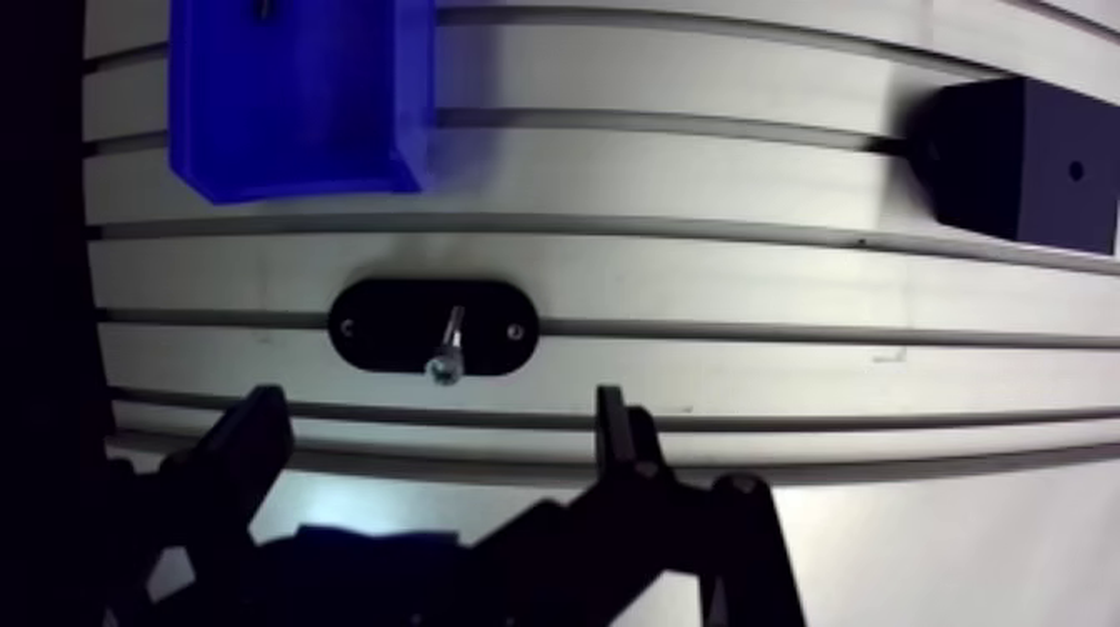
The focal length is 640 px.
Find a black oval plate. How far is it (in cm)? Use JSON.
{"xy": [390, 312], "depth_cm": 29.8}
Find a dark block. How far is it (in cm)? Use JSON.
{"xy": [1012, 144], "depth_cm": 21.9}
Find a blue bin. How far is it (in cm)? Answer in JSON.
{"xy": [300, 105], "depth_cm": 28.4}
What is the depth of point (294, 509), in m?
0.328
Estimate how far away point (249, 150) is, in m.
0.263
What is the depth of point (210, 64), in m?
0.226
